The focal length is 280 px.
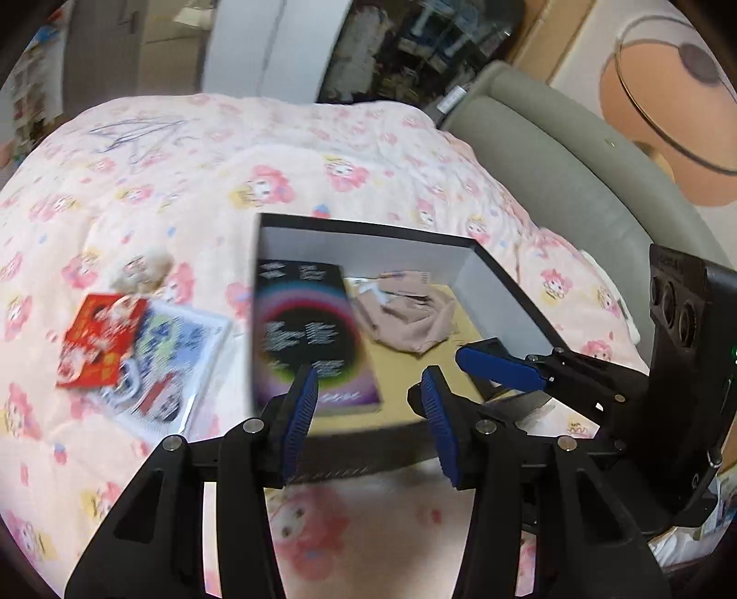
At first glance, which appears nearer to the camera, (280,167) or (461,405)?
(461,405)

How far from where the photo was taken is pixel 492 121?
3.153ft

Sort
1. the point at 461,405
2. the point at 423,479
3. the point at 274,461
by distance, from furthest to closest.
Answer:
the point at 423,479
the point at 461,405
the point at 274,461

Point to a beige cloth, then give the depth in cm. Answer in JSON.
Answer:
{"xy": [406, 318], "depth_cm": 34.1}

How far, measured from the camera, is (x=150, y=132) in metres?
0.537

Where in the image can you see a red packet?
(102, 341)

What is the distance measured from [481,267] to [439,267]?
6.1 cm

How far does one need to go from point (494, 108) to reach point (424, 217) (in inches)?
37.24

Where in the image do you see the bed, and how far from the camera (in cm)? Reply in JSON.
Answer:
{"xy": [184, 184], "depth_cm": 47.3}

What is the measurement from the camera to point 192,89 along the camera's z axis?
1.106 meters

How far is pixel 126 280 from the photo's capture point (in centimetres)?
30.7

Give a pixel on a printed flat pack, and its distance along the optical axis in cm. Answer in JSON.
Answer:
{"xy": [184, 350], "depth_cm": 26.8}

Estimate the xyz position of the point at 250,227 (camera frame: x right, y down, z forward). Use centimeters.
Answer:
(-16.0, -10.5, 36.7)

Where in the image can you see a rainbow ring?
(309, 332)

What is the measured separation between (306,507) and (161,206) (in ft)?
1.767

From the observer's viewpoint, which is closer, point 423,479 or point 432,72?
point 423,479

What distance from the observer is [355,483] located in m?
0.236

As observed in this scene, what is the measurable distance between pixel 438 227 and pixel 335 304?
32.4 cm

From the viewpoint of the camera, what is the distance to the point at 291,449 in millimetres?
79

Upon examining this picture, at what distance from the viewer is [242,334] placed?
0.990 ft

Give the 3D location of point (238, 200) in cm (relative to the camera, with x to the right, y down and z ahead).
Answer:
(-18.9, -15.3, 37.6)

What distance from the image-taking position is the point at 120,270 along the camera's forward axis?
0.306 metres

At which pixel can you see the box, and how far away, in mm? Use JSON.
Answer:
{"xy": [369, 231], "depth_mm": 328}
